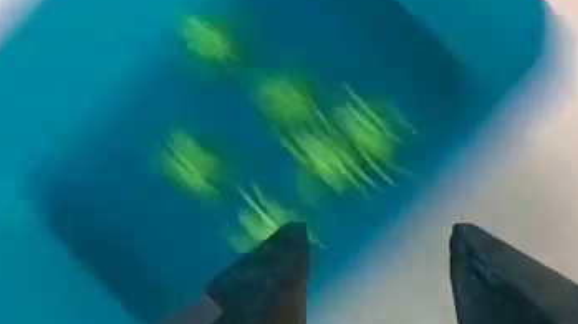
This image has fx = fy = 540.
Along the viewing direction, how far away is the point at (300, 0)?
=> about 21.4cm
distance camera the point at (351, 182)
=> about 21.0cm
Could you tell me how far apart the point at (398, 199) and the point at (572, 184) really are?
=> about 6.7cm
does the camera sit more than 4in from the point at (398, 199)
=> yes
